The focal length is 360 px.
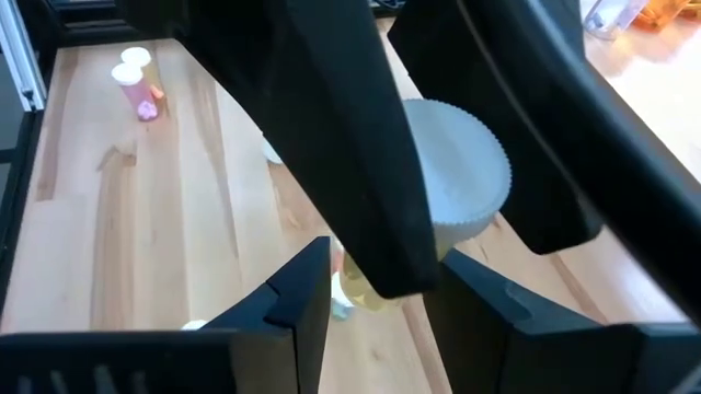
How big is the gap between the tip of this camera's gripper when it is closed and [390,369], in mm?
219

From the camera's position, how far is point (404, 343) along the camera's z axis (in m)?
0.300

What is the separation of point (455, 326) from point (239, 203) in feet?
1.015

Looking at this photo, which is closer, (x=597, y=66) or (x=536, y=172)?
(x=536, y=172)

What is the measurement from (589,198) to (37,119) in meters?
0.514

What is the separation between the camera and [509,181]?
60mm

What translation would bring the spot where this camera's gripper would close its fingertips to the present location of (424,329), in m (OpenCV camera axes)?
(0.055, 0.099, 0.198)

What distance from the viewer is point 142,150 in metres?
0.381

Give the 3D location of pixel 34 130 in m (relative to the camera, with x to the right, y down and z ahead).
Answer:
(-0.340, -0.068, 0.381)

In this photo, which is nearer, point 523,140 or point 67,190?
point 523,140

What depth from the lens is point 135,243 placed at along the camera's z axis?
0.325 metres

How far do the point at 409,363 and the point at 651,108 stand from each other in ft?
0.893

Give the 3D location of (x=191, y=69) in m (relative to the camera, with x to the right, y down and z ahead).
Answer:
(-0.202, -0.160, 0.454)

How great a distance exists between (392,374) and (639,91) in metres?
0.297

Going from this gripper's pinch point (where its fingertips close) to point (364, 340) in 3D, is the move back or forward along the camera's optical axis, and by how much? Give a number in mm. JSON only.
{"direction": "forward", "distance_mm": 189}

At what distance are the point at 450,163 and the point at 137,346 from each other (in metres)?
0.048

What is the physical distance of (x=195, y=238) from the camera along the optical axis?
0.334 metres

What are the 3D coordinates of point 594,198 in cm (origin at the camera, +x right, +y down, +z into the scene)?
(3.6, 0.1, 5.2)

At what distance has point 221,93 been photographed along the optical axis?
437 mm

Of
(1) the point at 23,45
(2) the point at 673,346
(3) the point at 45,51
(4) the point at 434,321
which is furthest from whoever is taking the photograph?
(3) the point at 45,51

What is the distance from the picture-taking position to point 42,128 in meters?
0.385

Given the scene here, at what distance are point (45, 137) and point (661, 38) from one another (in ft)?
2.022

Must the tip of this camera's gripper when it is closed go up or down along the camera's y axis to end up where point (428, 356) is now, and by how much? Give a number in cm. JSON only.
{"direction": "down", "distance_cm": 11.7}

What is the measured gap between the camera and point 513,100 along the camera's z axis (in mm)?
61

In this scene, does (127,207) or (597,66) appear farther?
(127,207)

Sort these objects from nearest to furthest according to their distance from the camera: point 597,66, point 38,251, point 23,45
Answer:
point 597,66 < point 38,251 < point 23,45

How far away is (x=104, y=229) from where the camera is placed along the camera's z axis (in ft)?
1.081
